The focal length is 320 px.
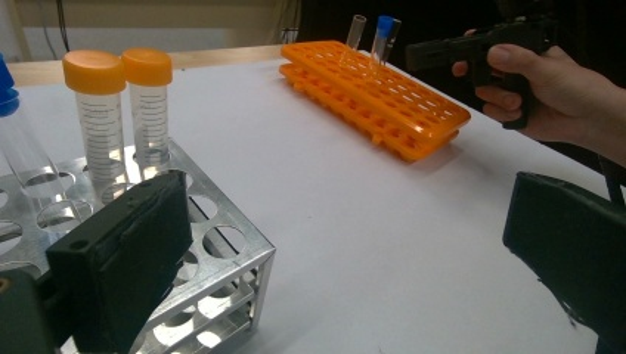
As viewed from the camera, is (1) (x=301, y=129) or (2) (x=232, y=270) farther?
(1) (x=301, y=129)

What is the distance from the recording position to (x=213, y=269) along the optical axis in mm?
131

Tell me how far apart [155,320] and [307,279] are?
0.130 m

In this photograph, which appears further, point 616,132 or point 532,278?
point 616,132

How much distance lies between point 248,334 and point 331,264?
7.8cm

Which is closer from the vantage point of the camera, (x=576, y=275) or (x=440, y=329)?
(x=576, y=275)

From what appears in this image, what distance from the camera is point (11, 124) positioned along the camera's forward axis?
122 mm

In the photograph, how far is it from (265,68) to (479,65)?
294 mm

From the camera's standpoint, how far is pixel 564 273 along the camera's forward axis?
75 millimetres

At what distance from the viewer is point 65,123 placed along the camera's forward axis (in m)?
0.289

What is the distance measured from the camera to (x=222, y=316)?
0.491ft

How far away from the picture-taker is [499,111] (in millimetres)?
346

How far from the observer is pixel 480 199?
34.9 cm

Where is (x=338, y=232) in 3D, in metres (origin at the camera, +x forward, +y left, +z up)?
(0.265, -0.021, -0.046)

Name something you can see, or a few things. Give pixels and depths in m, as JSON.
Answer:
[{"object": "metal rack", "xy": [222, 250], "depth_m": 0.142}]

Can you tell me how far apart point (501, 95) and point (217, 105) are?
31.1 cm

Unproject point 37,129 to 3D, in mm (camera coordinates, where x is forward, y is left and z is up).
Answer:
(275, 238, 42)

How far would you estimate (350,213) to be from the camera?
28.6 centimetres
